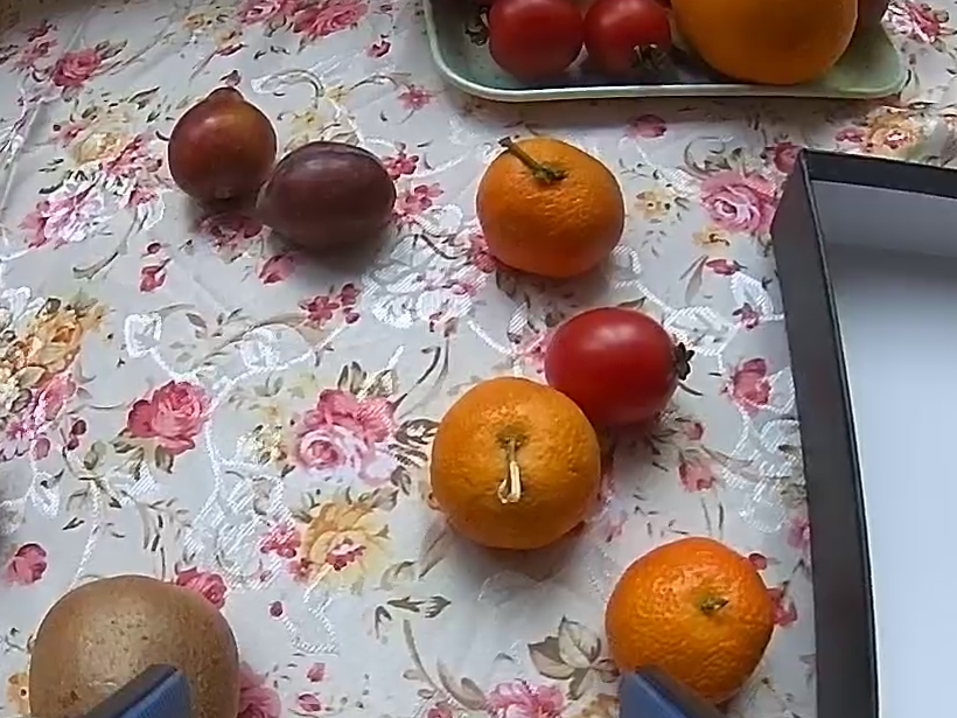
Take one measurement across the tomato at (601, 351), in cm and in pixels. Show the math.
Actual span: about 3.4 cm
Edges: (566, 321), (663, 406)
Apparent span = sqrt((663 - 566)^2 + (406 - 321)^2) = 129 px
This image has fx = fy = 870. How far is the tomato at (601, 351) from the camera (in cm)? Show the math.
Depth = focal length * actual span / apparent span = 870 * 3.4 / 129 = 22.9 cm
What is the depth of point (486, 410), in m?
0.209
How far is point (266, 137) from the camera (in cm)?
26.3
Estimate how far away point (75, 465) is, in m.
0.246
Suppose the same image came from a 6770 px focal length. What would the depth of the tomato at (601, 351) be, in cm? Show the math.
Depth = focal length * actual span / apparent span = 6770 * 3.4 / 129 = 178.4 cm
